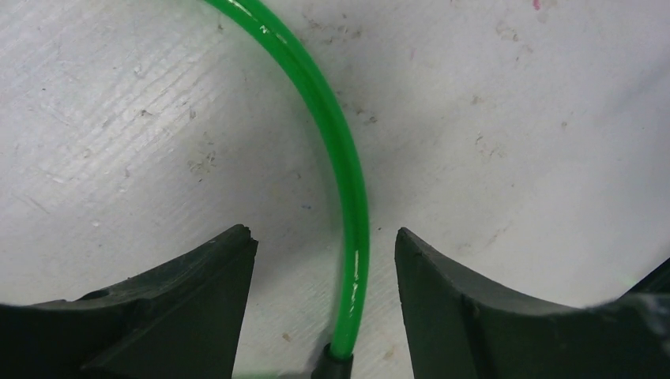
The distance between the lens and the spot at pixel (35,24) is 12 cm.
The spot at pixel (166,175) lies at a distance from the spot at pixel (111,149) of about 2 cm.
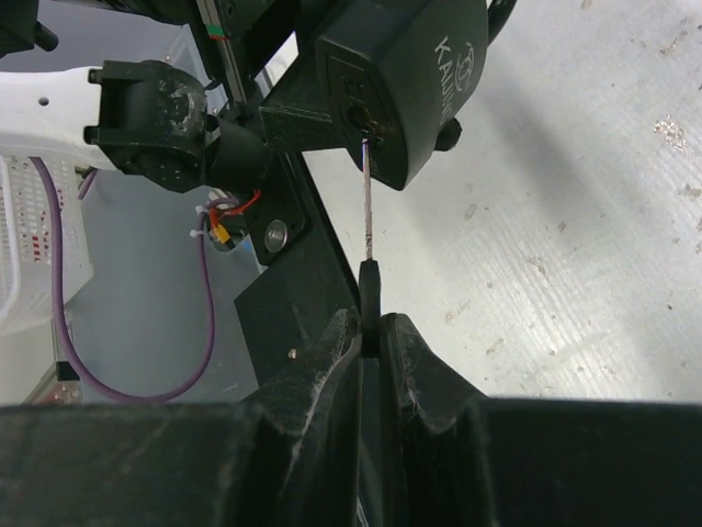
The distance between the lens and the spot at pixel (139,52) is 65 cm.
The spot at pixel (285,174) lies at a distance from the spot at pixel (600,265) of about 28 cm.
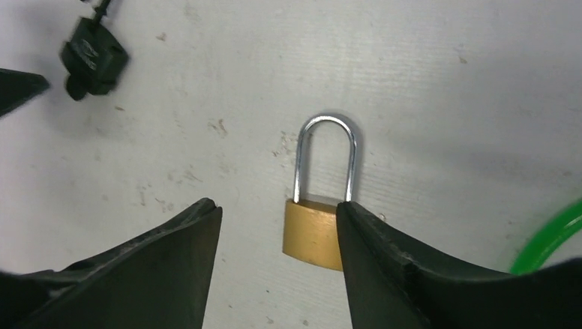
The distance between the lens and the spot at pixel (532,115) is 19 cm.
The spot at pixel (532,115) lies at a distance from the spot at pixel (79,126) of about 41 cm.
